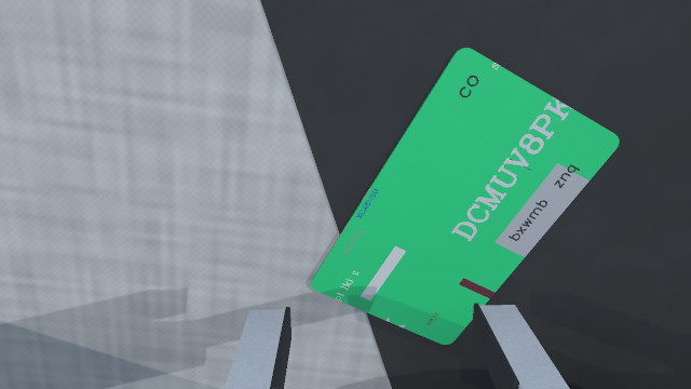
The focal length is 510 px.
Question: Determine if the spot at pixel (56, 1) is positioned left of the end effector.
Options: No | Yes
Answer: Yes

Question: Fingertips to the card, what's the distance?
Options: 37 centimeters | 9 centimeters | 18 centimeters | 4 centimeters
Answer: 4 centimeters

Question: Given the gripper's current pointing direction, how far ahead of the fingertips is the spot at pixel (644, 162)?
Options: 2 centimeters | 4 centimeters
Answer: 2 centimeters

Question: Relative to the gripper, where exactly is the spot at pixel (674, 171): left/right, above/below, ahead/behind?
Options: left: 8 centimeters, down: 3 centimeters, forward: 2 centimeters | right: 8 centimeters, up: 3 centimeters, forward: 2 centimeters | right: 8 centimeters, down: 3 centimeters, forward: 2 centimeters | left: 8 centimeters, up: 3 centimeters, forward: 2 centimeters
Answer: right: 8 centimeters, up: 3 centimeters, forward: 2 centimeters

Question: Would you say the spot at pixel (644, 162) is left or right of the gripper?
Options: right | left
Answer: right

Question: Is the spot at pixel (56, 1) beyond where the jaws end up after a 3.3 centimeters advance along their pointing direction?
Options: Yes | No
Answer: No

